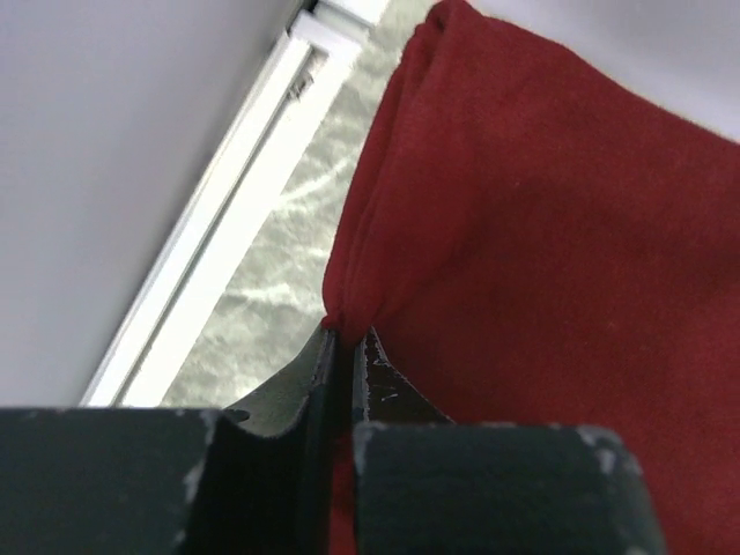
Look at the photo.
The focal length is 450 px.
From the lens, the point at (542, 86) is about 14.7cm away.
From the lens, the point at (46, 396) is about 18.1cm away.
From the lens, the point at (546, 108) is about 14.7cm away.
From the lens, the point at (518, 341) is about 15.1cm away.
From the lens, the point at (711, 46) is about 14.7cm away.
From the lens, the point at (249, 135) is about 17.6cm away.
